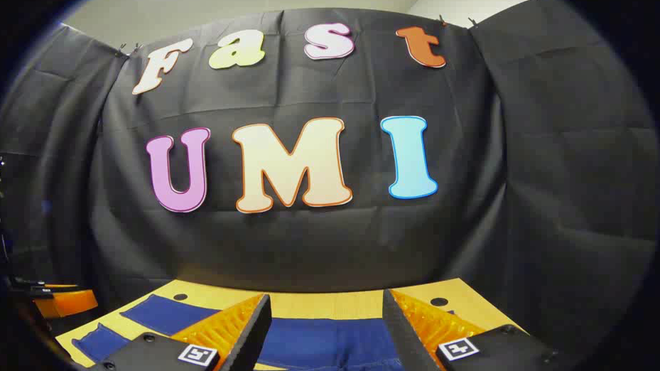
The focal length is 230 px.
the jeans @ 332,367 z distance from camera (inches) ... 11.7
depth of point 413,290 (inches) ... 24.5
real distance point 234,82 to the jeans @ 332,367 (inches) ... 37.4
